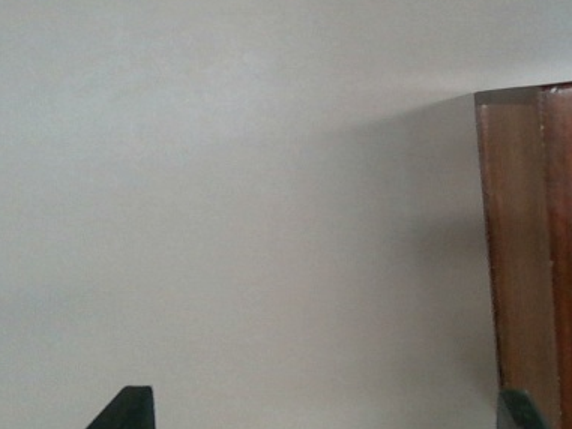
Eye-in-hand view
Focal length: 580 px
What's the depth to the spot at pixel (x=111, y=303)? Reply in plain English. 0.634 metres from the camera.
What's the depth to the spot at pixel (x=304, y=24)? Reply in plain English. 0.558 metres from the camera.
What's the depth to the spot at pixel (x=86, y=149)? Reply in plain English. 0.608 metres from the camera.
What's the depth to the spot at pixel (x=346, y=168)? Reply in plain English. 0.577 metres from the camera.
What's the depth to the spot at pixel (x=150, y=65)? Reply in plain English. 0.584 metres from the camera.
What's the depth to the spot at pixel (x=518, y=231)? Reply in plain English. 0.435 metres from the camera.
